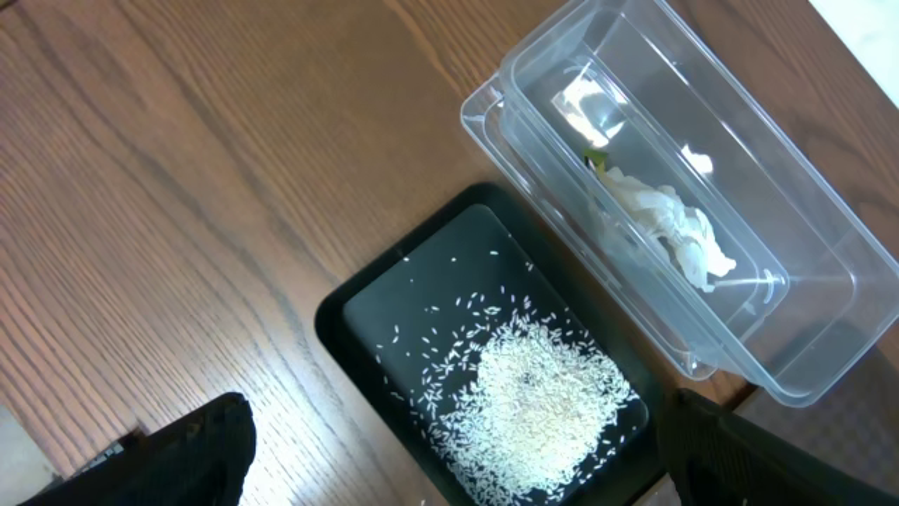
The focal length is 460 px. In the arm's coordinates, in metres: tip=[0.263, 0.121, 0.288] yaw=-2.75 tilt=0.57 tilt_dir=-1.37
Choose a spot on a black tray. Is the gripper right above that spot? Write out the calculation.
Black tray: at (469, 252)
Going straight down, the gripper lands at: (409, 330)
Gap right in the image ~ 0.051 m
Gap up in the image ~ 0.068 m
Image right, in the arm's axes = (cos(yaw), sin(yaw)) = (cos(-2.75), sin(-2.75)) = (-0.924, -0.382)
Image up, in the arm's axes = (-sin(yaw), cos(yaw)) = (0.382, -0.924)
Move = gap right * image right + gap up * image up = 0.051 * (-0.924, -0.382) + 0.068 * (0.382, -0.924) = (-0.021, -0.082) m
Target = tip + move = (0.263, 0.121) + (-0.021, -0.082) = (0.242, 0.039) m
Length of the move = sqrt((-0.021)**2 + (-0.082)**2) = 0.085 m
Lined up (within 0.02 m)? 0.085 >= 0.02, so no
